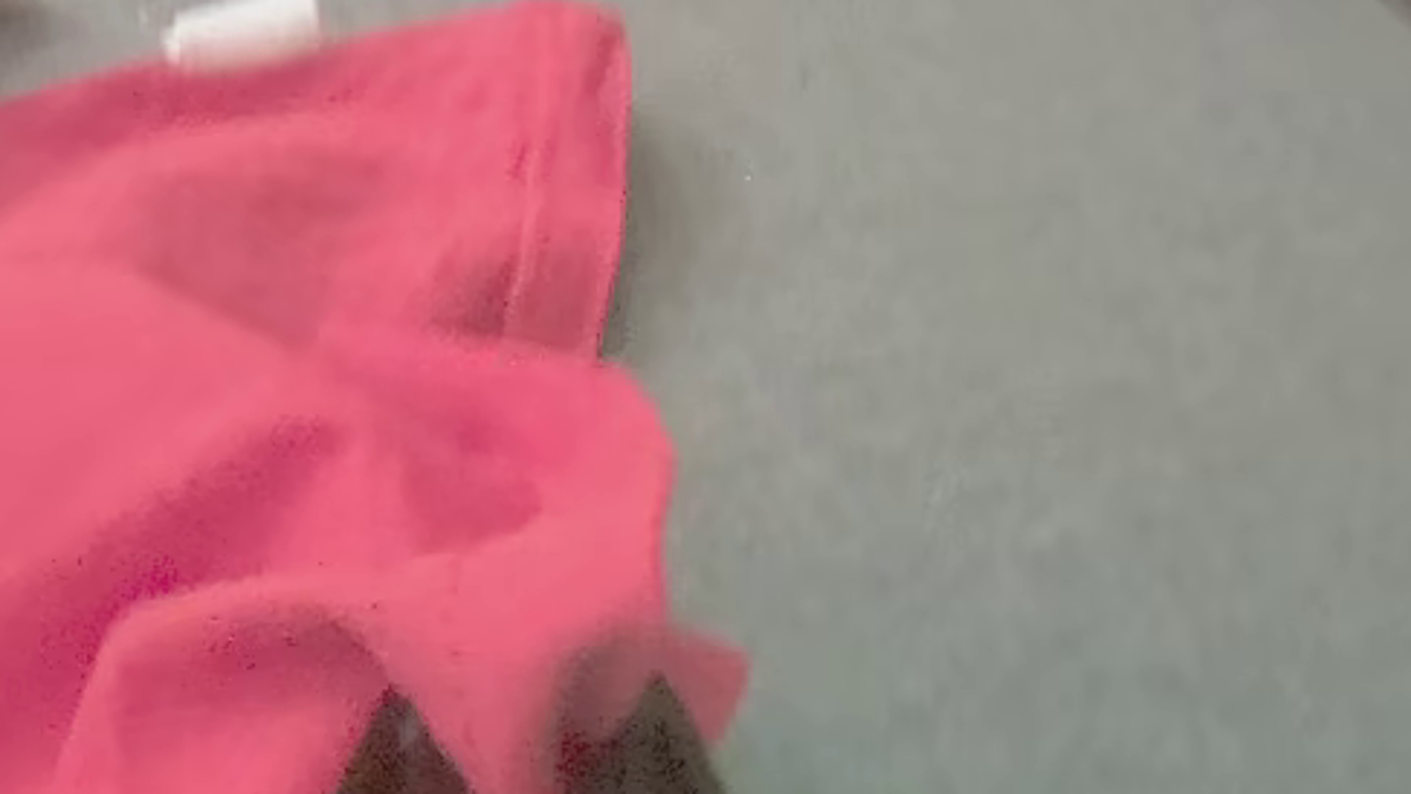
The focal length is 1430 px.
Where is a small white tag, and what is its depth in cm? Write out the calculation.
Pixel: (265, 24)
Opposite edges: (167, 54), (317, 7)
Apparent size = √((317 − 167)² + (54 − 7)²) = 157 px
True size ≈ 2.7 cm
Distance = focal length × true size / apparent size = 1430 × 2.7 / 157 = 24.6 cm
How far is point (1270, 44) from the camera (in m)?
0.289
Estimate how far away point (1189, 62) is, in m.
0.285
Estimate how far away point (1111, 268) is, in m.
0.250
